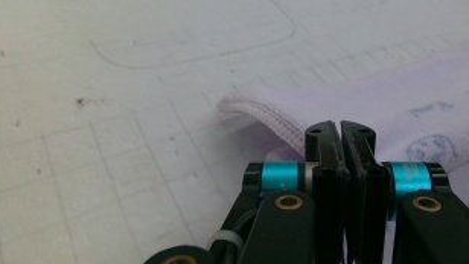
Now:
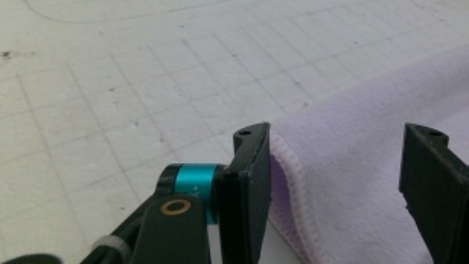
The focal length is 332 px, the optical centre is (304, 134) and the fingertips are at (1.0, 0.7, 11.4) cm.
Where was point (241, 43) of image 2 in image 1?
[287, 89]
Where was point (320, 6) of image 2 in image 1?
[360, 49]
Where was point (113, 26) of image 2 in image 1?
[170, 71]
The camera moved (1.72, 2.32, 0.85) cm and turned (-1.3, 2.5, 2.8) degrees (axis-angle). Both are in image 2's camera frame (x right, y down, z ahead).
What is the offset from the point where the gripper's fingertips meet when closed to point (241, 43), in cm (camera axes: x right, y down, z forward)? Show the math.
Match in image 1: (287, 89)
Lens distortion: small
Corrected for the turn = (287, 89) rotated by (1.3, -2.5, -2.8) degrees = (270, 82)
Shift in y = 82 − 43 = 39 px
Pixels from centre = 82 − 134 = -52 px
Depth = (focal length × move down − pixels from centre × move ahead) / shift = (332 × 2.32 − (-52) × 0.85) / 39 = (770.24 − (-44.2)) / 39 = 814.44 / 39 = 20.9 cm
Right of the camera = (x − centre x) × depth / focal length = (241 − 304) × 20.9 / 332 = -4.0 cm
Down from the camera = (y − centre y) × depth / focal length = (43 − 134) × 20.9 / 332 = -5.7 cm
Offset = (right, down, depth) − fingertips = (-4.0, -5.7, 20.9) − (1.0, 0.7, 11.4) = (-5.0, -6.4, 9.5) cm
Between the fingers? no
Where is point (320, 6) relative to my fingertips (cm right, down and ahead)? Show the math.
Match in image 1: (360, 49)
Lens distortion: small
Corrected for the turn = (360, 49) rotated by (1.3, -2.5, -2.8) degrees = (341, 39)
Shift in y = 39 − 6 = 33 px
Pixels from centre = 39 − 134 = -95 px
Depth = (focal length × move down − pixels from centre × move ahead) / shift = (332 × 2.32 − (-95) × 0.85) / 33 = (770.24 − (-80.75)) / 33 = 850.99 / 33 = 25.8 cm
Right of the camera = (x − centre x) × depth / focal length = (320 − 304) × 25.8 / 332 = 1.2 cm
Down from the camera = (y − centre y) × depth / focal length = (6 − 134) × 25.8 / 332 = -9.9 cm
Offset = (right, down, depth) − fingertips = (1.2, -9.9, 25.8) − (1.0, 0.7, 11.4) = (0.2, -10.6, 14.4) cm
Between the fingers? no
